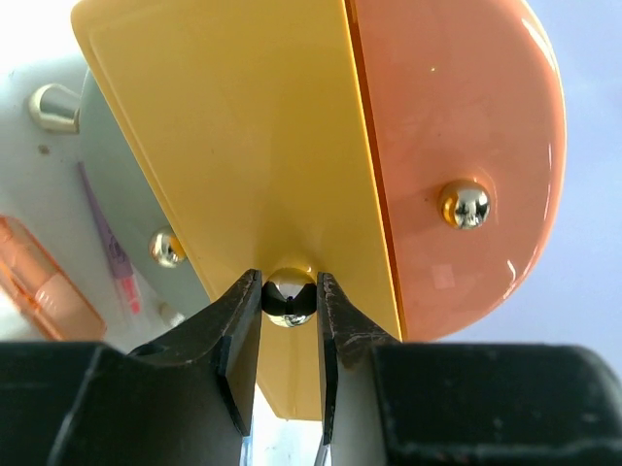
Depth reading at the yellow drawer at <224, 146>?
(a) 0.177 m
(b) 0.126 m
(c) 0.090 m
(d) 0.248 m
(b) 0.126 m
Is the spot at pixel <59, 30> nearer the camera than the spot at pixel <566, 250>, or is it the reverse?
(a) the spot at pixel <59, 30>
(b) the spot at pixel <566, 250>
(a) the spot at pixel <59, 30>
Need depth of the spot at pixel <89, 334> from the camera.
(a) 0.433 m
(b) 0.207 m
(b) 0.207 m
